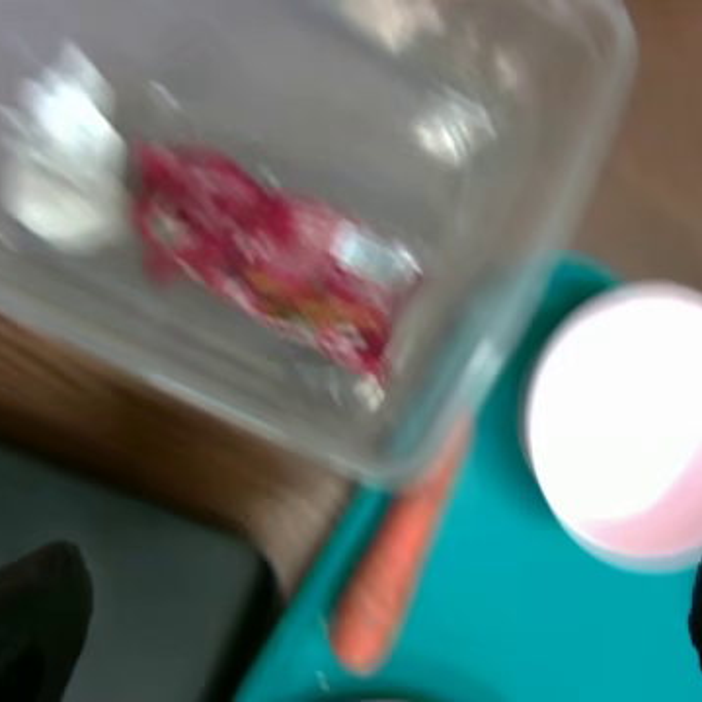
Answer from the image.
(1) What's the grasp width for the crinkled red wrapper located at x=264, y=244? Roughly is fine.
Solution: ~5 cm.
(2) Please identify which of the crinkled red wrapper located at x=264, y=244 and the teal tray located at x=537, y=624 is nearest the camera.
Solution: The crinkled red wrapper.
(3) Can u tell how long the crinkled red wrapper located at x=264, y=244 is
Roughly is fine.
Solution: ~12 cm.
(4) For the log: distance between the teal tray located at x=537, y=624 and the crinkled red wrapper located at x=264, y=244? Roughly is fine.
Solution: ~23 cm.
